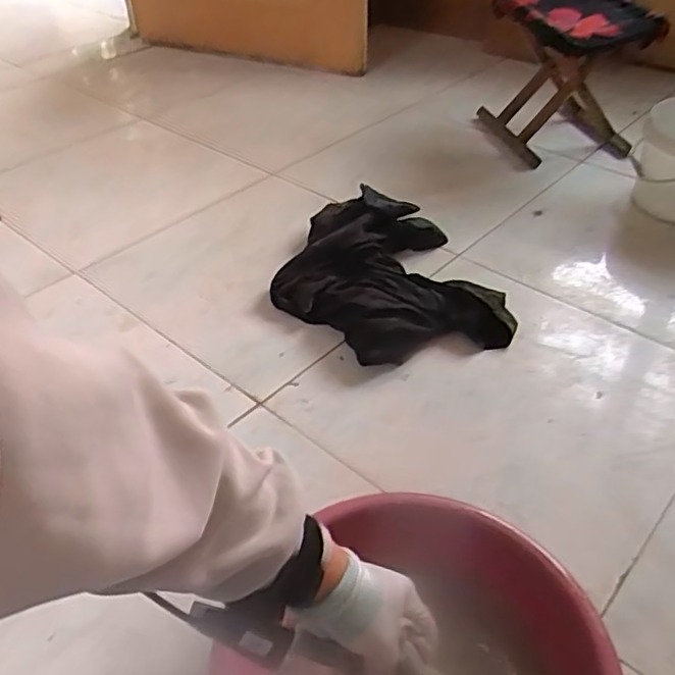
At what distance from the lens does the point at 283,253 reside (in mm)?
1287

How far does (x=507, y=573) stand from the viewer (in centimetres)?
65.0

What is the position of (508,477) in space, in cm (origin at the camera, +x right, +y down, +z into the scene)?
(22.4, 18.3, 84.3)

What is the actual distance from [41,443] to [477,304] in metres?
0.928

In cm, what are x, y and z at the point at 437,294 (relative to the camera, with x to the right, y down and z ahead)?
(17.1, -7.4, 109.6)

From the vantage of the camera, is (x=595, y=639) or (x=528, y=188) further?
(x=528, y=188)

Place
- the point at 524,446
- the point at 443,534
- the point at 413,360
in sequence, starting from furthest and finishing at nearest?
the point at 413,360 → the point at 524,446 → the point at 443,534

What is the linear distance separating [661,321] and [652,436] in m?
0.276

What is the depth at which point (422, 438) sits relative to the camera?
90.8 cm

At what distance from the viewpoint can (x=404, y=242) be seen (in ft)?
4.194

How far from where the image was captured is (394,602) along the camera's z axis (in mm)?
489

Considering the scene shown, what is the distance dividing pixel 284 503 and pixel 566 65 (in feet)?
4.747

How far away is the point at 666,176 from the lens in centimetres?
127.2

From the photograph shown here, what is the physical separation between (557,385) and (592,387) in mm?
51

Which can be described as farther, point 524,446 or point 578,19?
point 578,19

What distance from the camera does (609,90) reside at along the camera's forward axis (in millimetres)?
2012

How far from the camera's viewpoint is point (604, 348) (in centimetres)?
104.4

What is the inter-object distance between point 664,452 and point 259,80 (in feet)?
5.825

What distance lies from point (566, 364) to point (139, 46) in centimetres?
225.6

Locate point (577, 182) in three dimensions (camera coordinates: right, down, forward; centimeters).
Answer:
(55.6, -36.0, 149.1)

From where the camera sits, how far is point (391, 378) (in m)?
1.012

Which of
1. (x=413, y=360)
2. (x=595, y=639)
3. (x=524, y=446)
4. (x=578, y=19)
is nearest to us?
(x=595, y=639)

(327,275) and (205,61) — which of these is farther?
(205,61)
